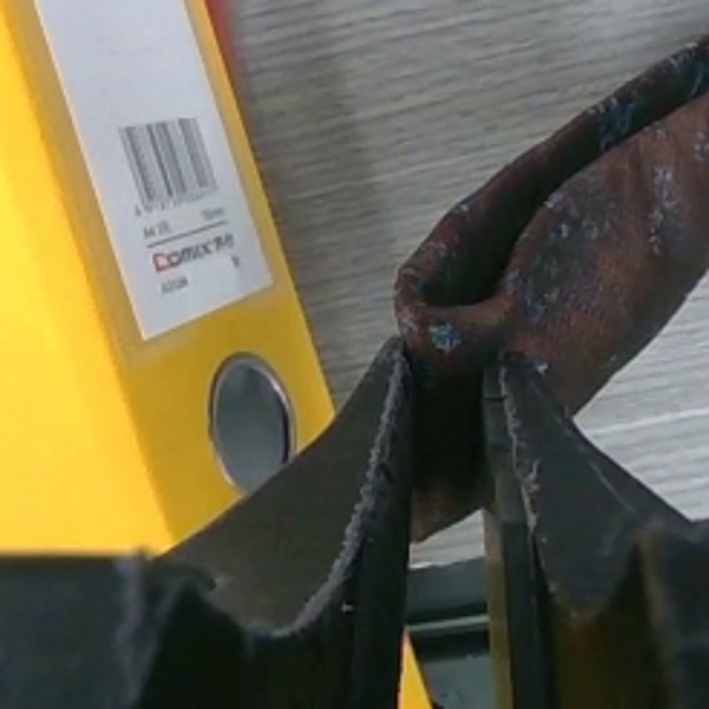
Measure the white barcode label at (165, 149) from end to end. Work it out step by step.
Real span: about 1.6 cm
Opposite edges: (157, 121), (181, 201)
Span in the image = sqrt((181 - 157)^2 + (201 - 121)^2) = 84 px
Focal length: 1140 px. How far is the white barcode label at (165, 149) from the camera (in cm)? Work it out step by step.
Distance = focal length * real span / span in the image = 1140 * 1.6 / 84 = 21.7 cm
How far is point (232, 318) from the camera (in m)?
0.227
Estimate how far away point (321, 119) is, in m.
0.286
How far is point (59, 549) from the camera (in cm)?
20.4
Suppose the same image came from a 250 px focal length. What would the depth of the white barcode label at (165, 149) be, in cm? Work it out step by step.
Distance = focal length * real span / span in the image = 250 * 1.6 / 84 = 4.8 cm
